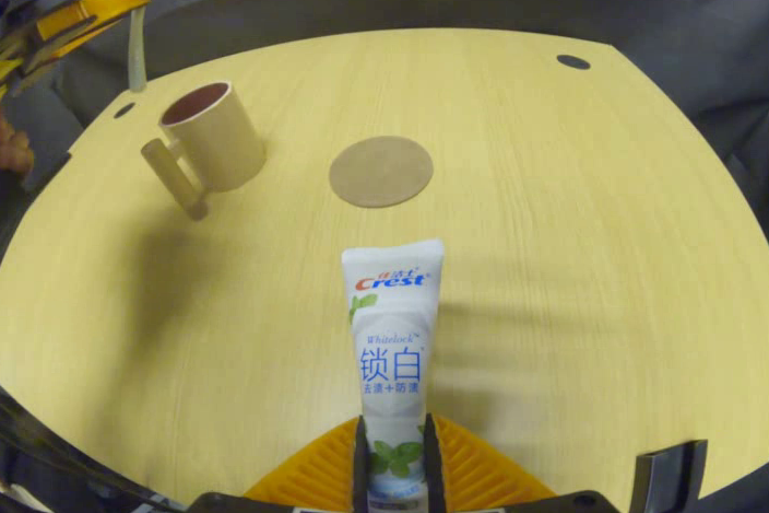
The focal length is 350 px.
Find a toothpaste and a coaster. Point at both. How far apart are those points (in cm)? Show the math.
Toothpaste: at (392, 331), depth: about 12.6 cm
Coaster: at (380, 171), depth: about 28.8 cm
Offset across the image: about 11.9 cm
Depth offset = 28.8 - 12.6 = 16.2 cm
Total distance = sqrt(offset across the image^2 + depth offset^2) = sqrt(11.9^2 + 16.2^2) = 20.1 cm
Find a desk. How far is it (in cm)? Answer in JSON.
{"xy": [596, 244], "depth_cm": 23.5}
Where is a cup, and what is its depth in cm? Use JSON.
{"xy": [212, 135], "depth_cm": 24.4}
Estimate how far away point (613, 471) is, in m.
0.153
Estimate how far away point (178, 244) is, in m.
0.270
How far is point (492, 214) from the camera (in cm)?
25.6
